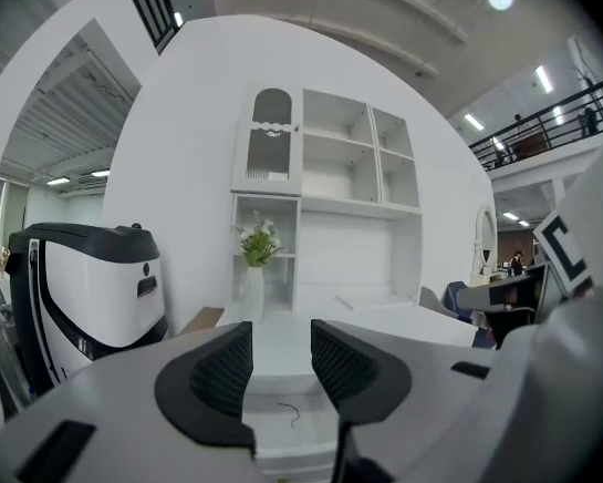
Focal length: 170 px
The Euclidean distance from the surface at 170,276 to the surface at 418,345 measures 1077 mm.
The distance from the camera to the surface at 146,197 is 750 mm.
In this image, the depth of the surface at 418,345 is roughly 68 mm.
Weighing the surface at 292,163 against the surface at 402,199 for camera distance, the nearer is the surface at 292,163.
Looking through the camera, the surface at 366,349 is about 71 mm away.
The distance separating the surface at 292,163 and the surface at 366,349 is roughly 719 mm.
